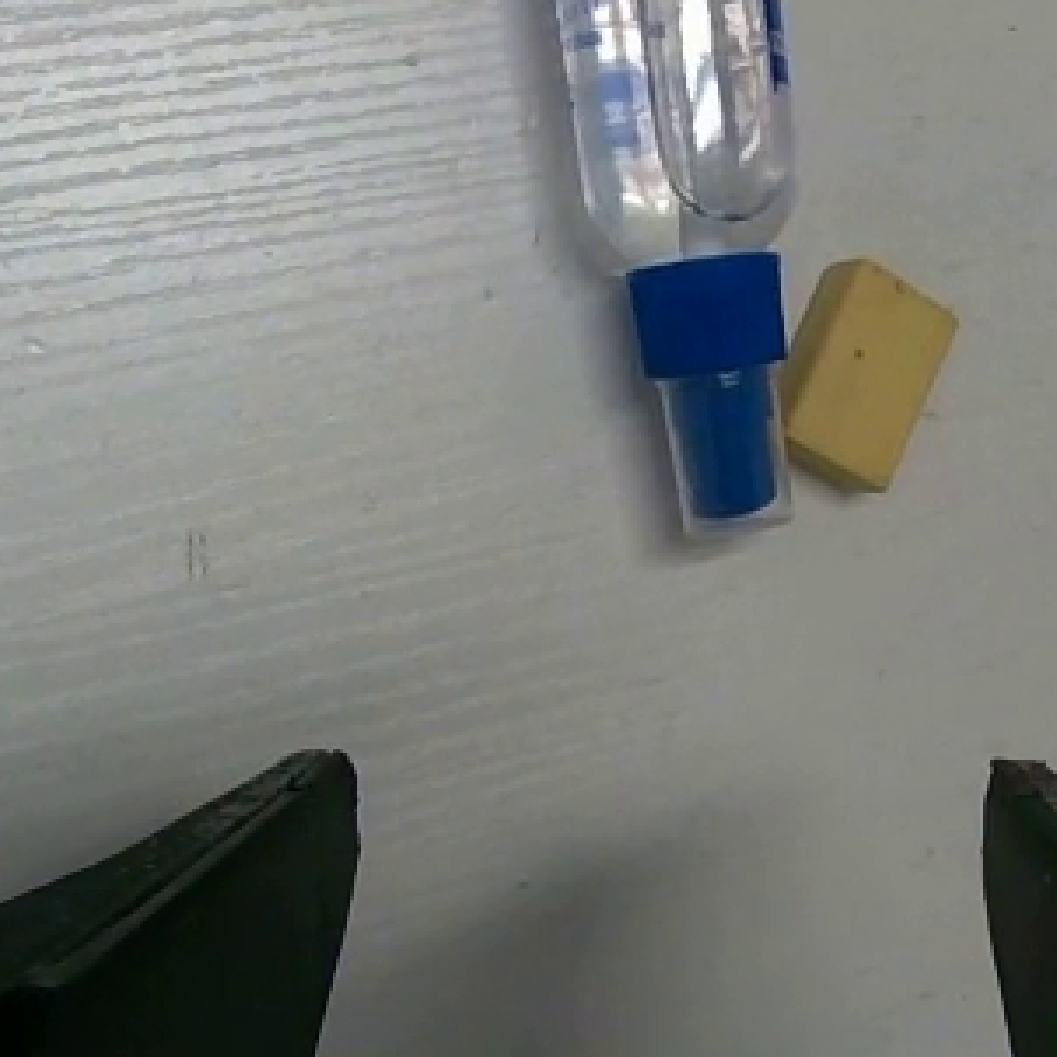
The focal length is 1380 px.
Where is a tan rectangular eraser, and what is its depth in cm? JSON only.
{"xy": [873, 341], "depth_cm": 22.2}
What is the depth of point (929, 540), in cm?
24.5
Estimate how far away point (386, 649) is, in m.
0.207
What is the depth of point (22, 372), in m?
0.182
